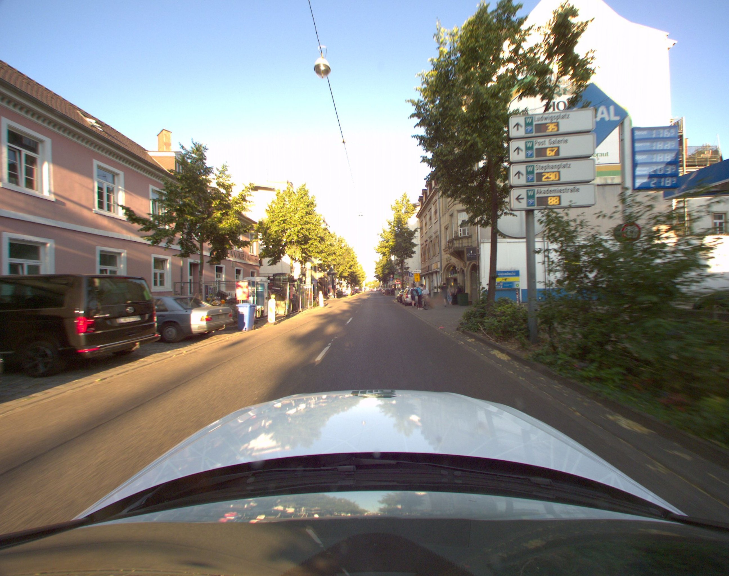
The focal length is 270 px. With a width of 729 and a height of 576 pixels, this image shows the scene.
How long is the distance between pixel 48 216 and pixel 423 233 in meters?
34.6

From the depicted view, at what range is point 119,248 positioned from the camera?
1326cm

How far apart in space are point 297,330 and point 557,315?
8385 mm

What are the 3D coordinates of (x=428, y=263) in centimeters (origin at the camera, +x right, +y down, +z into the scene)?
(765, -302, 3565)

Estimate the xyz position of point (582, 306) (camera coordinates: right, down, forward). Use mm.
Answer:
(3437, 322, 4414)

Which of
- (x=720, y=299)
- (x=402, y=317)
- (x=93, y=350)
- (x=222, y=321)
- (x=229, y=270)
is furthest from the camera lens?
(x=229, y=270)

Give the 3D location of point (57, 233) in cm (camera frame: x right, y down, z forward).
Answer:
(-1221, -204, 1067)

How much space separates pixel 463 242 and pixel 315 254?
12.5m

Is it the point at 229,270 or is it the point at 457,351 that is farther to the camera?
the point at 229,270

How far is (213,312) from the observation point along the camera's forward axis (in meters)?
8.69

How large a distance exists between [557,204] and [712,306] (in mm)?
4177

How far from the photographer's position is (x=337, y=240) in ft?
168

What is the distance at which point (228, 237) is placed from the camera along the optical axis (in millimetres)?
12608

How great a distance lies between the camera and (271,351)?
6.92 m

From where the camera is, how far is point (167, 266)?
645 inches

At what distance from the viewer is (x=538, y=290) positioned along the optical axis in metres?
4.74

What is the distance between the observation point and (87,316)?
5.27m

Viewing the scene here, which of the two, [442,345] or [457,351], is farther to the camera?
[442,345]

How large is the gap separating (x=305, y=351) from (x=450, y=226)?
18597mm

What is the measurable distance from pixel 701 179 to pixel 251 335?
10.8 m

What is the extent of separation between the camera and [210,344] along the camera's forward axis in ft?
27.3

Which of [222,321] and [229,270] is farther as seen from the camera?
[229,270]

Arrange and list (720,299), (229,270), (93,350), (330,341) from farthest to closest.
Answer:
1. (229,270)
2. (330,341)
3. (93,350)
4. (720,299)
